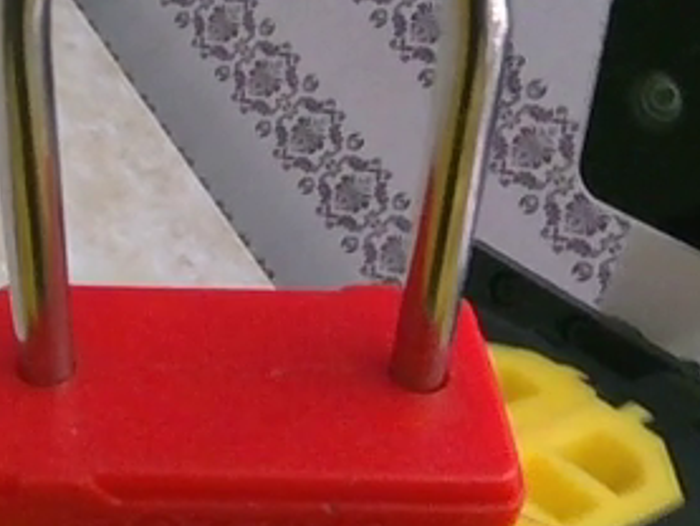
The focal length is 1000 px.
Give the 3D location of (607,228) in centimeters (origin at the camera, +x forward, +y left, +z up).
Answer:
(71.6, -17.6, 2.5)

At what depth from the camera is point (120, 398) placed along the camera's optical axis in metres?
0.069

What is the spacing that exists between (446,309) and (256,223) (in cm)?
76.2

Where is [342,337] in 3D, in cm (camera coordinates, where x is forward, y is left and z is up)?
(7.7, 0.1, -0.6)

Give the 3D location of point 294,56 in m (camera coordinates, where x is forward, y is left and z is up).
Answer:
(0.790, 0.045, 0.165)

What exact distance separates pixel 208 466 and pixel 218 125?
2.557 feet

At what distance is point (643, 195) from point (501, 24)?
11.2cm

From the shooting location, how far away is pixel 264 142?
81.3 centimetres

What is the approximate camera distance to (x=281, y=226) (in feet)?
2.685

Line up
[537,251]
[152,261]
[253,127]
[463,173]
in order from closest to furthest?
[463,173] → [152,261] → [537,251] → [253,127]

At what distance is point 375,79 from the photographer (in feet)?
2.515

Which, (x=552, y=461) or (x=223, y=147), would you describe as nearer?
(x=552, y=461)

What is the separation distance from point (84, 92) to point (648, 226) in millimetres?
627

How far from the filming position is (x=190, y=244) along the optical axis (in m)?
0.712

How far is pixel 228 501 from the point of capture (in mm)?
65

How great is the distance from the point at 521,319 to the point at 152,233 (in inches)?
20.96

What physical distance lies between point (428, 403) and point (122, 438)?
0.85 inches

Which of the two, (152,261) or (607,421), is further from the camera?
(152,261)

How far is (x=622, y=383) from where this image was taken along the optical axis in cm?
15.7

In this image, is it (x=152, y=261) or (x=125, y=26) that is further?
(x=125, y=26)

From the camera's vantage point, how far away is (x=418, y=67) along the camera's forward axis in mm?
751

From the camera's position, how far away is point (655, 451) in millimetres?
139

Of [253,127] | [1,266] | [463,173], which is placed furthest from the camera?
[253,127]
